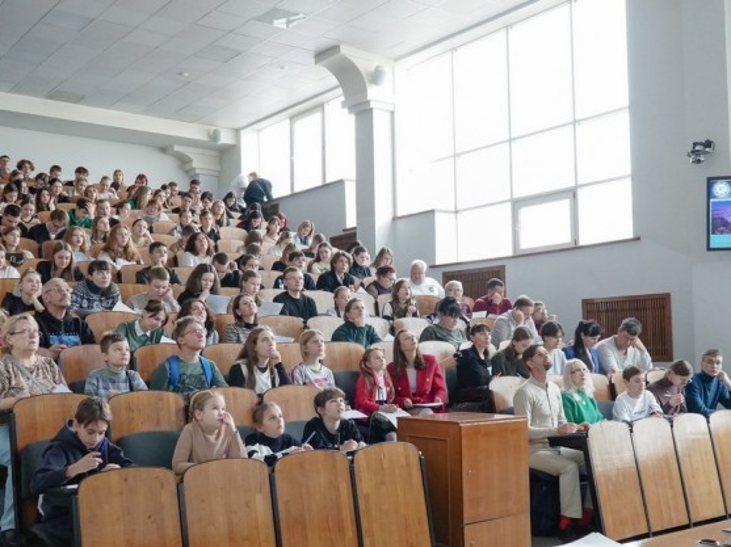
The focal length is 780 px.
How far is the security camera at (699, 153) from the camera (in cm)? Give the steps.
Endpoints: (687, 151), (714, 151)
Real size ≈ 23.0 cm
Apparent size = 714 − 687 = 27 px
Depth = focal length × real size / apparent size = 780 × 23.0 / 27 = 664.4 cm
